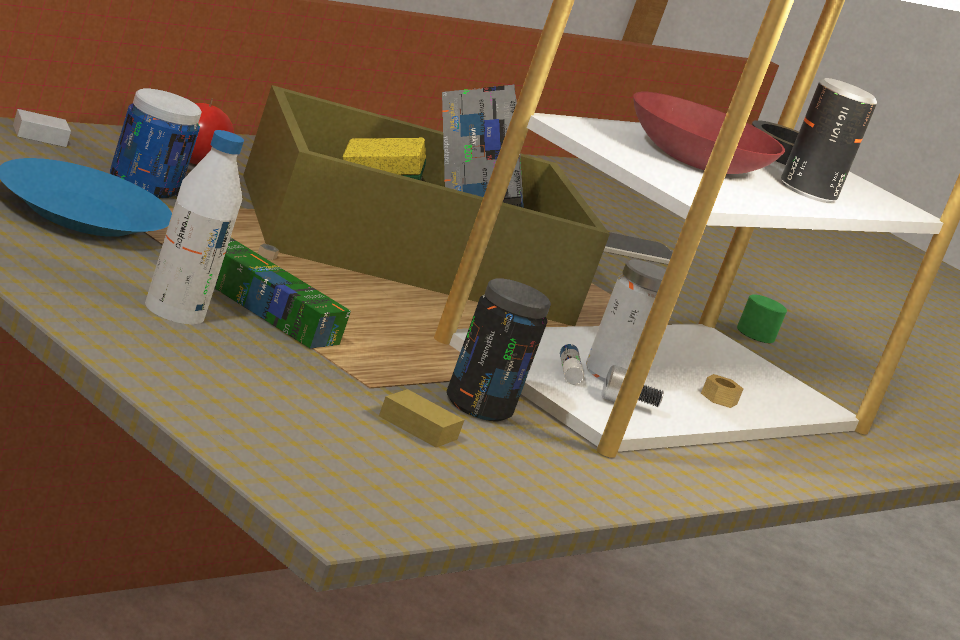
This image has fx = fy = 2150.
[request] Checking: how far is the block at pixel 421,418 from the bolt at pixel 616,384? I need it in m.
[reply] Straight line: 0.30 meters.
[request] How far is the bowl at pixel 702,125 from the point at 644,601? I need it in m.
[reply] Roughly 1.60 meters.
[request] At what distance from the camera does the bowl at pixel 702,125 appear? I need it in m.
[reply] Maybe 2.37 meters.
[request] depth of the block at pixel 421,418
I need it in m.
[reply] 2.04 meters from the camera.
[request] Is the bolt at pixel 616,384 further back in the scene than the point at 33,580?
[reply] No.
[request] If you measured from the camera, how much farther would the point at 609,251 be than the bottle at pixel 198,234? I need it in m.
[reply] Estimated 0.80 meters.
